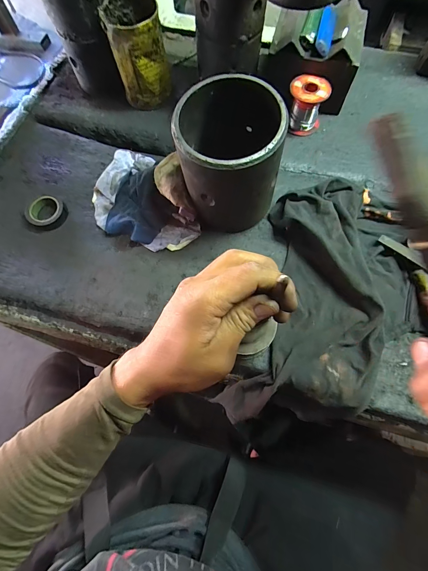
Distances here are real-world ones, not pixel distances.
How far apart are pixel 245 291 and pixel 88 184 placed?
33.8cm

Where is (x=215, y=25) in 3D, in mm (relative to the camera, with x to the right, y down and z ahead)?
(2, -319, 357)

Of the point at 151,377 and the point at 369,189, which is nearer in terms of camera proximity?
the point at 151,377

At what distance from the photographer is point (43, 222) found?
1.273 ft

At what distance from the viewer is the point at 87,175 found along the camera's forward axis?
430 millimetres

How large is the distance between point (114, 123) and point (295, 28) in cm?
28.7

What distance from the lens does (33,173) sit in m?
0.425

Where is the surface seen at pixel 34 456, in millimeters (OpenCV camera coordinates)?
(-149, 142, 241)

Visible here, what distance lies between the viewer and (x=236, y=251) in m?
0.245

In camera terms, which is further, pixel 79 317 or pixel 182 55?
pixel 182 55

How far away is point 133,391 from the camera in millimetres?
229

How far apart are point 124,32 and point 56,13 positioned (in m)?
0.091

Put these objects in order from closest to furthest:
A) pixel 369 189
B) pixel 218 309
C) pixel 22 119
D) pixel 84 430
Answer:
pixel 218 309 < pixel 84 430 < pixel 369 189 < pixel 22 119

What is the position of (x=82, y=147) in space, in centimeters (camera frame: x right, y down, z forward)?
(-20.2, -21.1, 44.4)

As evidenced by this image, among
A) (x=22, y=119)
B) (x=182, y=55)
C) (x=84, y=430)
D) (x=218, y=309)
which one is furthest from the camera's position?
(x=182, y=55)

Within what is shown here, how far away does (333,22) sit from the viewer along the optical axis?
39.0cm

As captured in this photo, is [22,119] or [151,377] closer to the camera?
[151,377]

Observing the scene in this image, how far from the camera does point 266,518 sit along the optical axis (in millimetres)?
409

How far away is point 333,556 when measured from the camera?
0.406 m

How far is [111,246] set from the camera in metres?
0.386

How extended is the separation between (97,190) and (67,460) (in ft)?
1.083

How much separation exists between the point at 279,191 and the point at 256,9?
213mm

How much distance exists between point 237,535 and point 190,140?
51.5 cm
